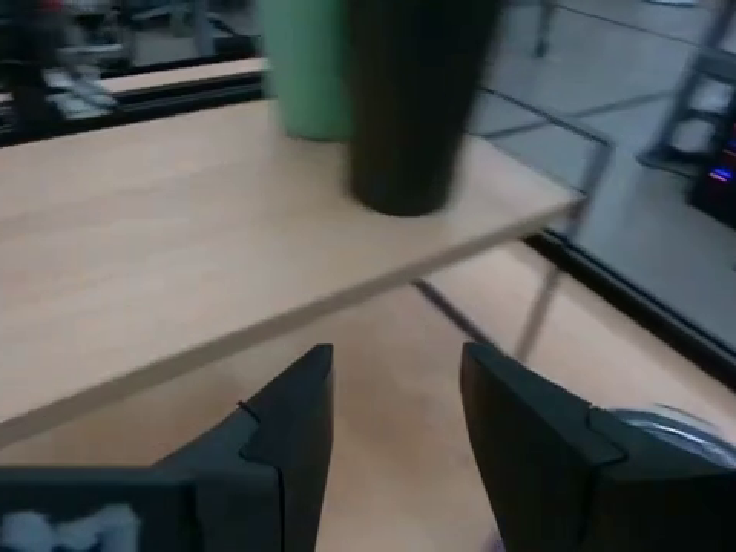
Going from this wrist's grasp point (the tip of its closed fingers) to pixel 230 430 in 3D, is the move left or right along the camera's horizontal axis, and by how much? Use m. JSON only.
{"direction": "left", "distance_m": 0.024}

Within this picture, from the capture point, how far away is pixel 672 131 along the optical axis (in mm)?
2428

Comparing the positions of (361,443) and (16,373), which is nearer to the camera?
(16,373)

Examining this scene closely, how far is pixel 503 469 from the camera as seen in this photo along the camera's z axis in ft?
0.274

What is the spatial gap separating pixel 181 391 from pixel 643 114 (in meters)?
3.093

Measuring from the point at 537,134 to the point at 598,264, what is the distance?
2.436 meters

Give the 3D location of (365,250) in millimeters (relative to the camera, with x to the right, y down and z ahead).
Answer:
(-1, -11, 221)

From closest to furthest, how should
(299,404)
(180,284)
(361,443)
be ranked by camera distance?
(299,404), (180,284), (361,443)

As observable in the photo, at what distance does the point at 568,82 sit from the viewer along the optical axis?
305.5 cm

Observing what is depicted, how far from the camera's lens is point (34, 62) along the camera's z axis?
0.532 meters

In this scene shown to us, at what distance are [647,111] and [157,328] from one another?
319.9cm

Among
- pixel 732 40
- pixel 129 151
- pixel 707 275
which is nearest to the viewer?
pixel 129 151

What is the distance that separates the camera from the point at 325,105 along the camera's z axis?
11.00 inches

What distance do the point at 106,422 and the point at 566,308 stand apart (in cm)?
35.7

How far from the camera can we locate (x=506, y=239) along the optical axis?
9.75 inches

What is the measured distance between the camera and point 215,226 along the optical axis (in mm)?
227

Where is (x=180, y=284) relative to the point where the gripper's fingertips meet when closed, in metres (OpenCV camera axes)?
(-0.081, -0.016, 0.086)

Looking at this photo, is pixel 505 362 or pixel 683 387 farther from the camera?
pixel 683 387

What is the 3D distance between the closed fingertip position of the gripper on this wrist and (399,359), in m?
0.259

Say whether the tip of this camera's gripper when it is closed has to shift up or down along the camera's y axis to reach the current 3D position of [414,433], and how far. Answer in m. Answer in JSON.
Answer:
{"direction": "down", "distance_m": 0.082}

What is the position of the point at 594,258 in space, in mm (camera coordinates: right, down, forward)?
(199, -16, 445)

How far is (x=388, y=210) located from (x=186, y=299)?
0.344 feet

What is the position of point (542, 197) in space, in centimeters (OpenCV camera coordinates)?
(9.2, -4.2, 26.7)

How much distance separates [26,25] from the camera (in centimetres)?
50.3

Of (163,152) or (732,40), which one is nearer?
(163,152)

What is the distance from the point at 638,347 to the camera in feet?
1.291

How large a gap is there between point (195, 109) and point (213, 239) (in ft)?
1.727
